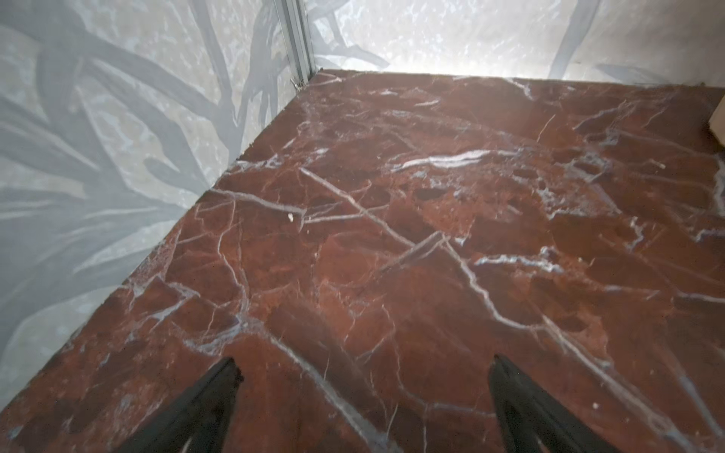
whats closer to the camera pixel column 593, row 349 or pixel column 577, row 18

Pixel column 593, row 349.

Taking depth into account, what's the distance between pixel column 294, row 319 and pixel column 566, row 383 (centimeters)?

Approximately 15.3 cm.

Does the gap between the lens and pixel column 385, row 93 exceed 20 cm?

Yes.

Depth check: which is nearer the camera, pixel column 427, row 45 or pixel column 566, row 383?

Pixel column 566, row 383.

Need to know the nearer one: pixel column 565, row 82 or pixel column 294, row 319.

Pixel column 294, row 319.

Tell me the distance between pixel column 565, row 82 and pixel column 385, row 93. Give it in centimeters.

Approximately 22.8 cm.

